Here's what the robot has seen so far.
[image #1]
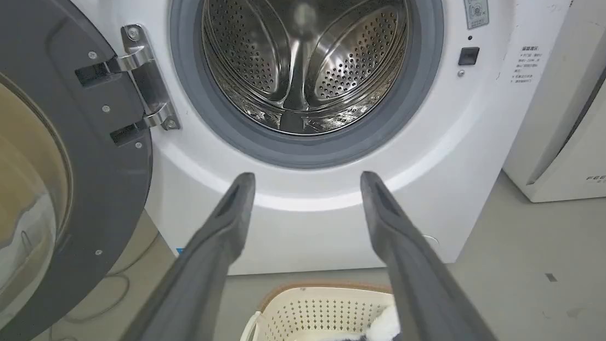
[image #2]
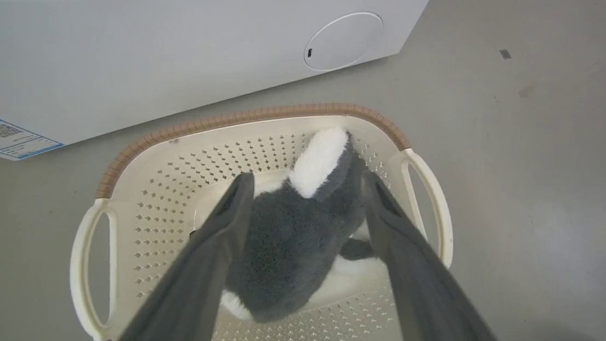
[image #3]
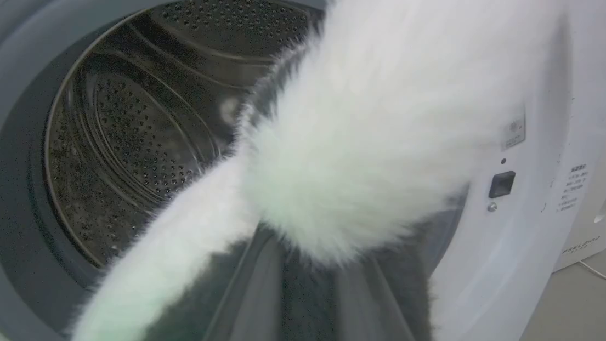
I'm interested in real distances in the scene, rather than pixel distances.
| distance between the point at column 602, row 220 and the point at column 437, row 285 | 68.6 cm |
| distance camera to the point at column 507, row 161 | 21.7 cm |
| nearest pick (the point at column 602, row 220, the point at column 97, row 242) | The point at column 97, row 242 |
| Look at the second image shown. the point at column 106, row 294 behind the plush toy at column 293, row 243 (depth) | 11.1 cm |
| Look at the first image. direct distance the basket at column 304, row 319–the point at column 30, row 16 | 56.4 cm |
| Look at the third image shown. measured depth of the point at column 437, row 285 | 26.6 cm |
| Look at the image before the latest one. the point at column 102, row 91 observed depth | 30.8 cm |
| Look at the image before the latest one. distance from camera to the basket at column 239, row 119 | 26.6 cm |
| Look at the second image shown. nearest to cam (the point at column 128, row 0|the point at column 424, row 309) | The point at column 424, row 309 |
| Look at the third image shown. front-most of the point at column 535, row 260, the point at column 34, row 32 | The point at column 34, row 32 |
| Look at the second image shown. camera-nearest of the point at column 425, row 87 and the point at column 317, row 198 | The point at column 317, row 198 |
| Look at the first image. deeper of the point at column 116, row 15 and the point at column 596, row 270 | The point at column 596, row 270 |
